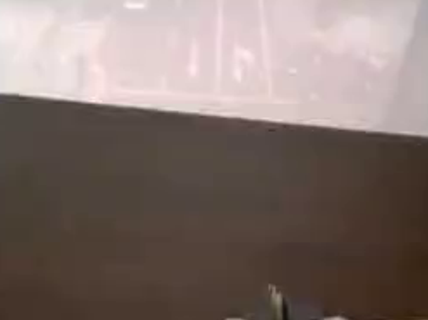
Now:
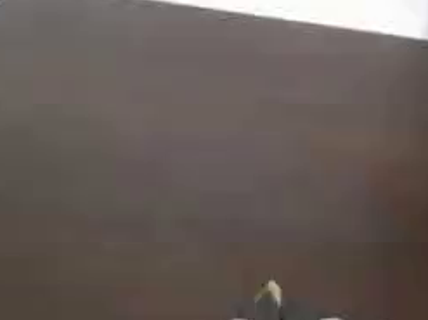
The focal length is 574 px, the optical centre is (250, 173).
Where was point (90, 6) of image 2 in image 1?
[59, 121]
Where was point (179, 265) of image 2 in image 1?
out of view
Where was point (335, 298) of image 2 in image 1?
out of view
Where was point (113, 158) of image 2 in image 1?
out of view
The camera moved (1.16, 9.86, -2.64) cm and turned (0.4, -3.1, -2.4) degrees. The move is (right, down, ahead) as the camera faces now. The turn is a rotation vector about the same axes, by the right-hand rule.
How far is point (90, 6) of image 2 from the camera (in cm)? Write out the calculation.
Match in image 1: (59, 121)
Lens distortion: small
With the camera's turn undone = (59, 121) rotated by (-0.4, 3.1, 2.4) degrees = (95, 119)
Disparity in y = 119 − 6 = 113 px
Pixels from centre = 119 − 173 = -54 px
Depth = (focal length × move down − pixels from centre × move ahead) / disparity = (574 × 9.86 − (-54) × (-2.64)) / 113 = (5659.64 − 142.56) / 113 = 5517.08 / 113 = 48.8 cm
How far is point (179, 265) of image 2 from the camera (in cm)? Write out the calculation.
Match in image 1: out of view, so can't triangulate
Depth by eye ≈ 26.6 cm
